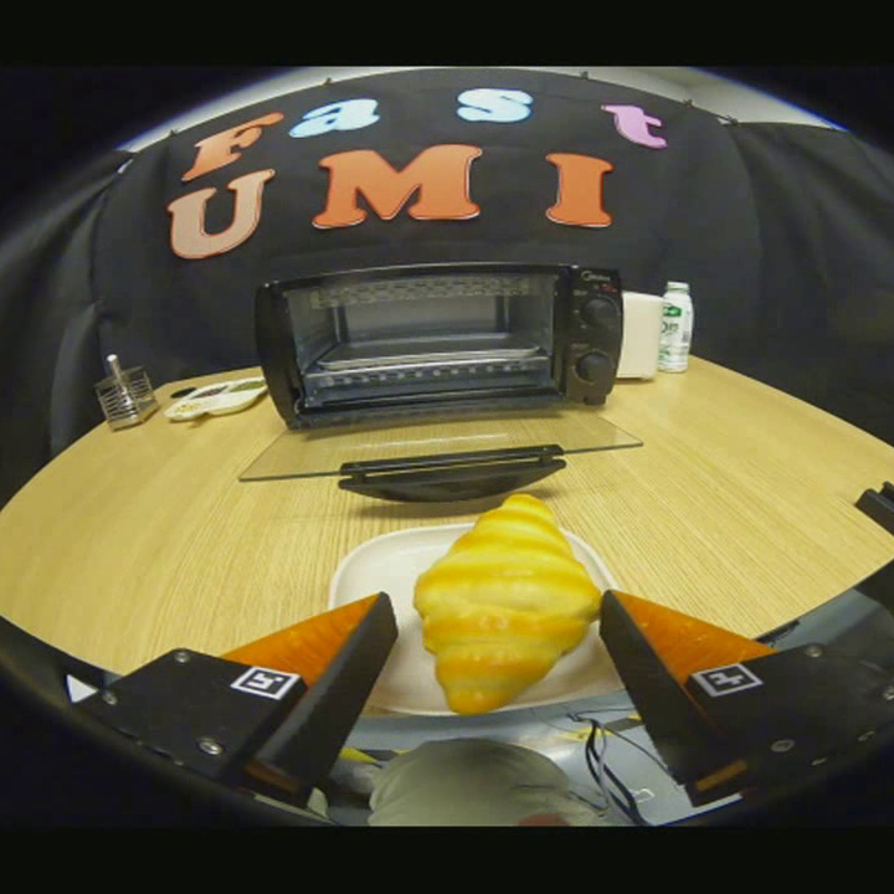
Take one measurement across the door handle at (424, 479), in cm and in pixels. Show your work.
True size ≈ 15.0 cm
Edge pixels: (341, 487), (563, 467)
Size in pixels = √((563 - 341)² + (487 - 467)²) = 223 px
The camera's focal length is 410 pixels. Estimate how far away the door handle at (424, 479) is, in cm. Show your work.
Depth = focal length × true size / size in pixels = 410 × 15.0 / 223 = 27.6 cm
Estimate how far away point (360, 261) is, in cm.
75.7
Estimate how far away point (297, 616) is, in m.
0.186
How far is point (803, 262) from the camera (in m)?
0.738
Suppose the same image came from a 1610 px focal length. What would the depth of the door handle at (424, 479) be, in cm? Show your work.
Depth = focal length × true size / size in pixels = 1610 × 15.0 / 223 = 108.3 cm
